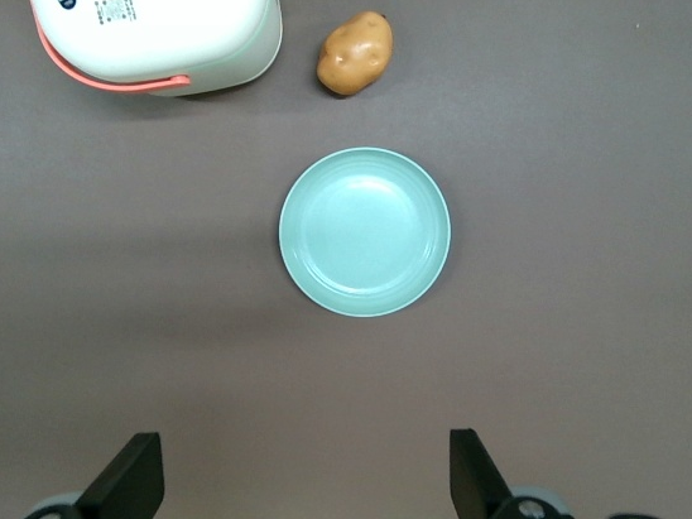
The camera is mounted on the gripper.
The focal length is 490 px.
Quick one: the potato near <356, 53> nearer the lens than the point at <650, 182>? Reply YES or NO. YES
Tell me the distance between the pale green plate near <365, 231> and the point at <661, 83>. Looks like 379 millimeters.
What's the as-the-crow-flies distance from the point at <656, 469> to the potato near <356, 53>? My estimate is 654 millimeters.
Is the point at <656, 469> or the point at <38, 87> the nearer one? The point at <38, 87> is nearer.
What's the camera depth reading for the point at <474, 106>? Roughly 559 millimeters from the viewpoint.
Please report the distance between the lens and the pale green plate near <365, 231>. That's 575 millimeters.
